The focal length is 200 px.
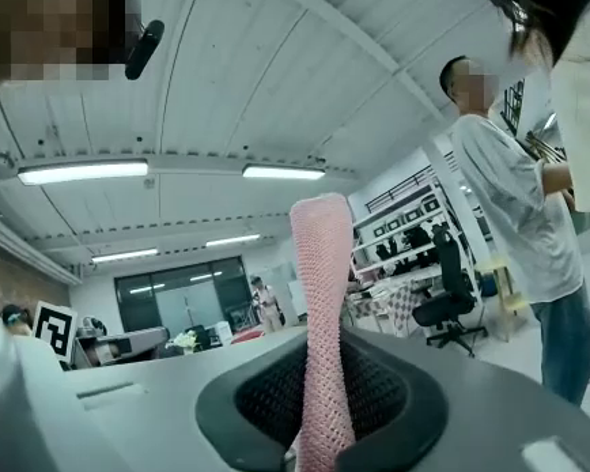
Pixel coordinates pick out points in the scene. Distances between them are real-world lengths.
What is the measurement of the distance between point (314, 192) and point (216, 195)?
201.7 centimetres

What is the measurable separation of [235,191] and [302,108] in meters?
1.740

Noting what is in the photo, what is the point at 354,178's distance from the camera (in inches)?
147.04

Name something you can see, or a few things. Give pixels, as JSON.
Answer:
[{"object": "pink cloth", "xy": [322, 278]}]

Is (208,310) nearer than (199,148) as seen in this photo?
No

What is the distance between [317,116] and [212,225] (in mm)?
2882

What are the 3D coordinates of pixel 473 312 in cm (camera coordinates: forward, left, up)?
(191.0, -217.9, -100.5)

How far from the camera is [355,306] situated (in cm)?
212.5

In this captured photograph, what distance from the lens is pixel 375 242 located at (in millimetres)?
3326

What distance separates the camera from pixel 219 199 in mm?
3338

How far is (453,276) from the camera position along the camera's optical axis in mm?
1532

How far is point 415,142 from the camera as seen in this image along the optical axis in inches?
110.93

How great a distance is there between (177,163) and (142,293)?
4064 mm

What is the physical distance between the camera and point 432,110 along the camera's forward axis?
6.969ft

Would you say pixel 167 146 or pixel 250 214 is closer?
pixel 167 146

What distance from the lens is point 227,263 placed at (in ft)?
17.829

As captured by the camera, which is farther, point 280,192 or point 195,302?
point 195,302

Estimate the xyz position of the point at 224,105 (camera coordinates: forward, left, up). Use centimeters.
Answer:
(170.5, 69.3, 120.7)
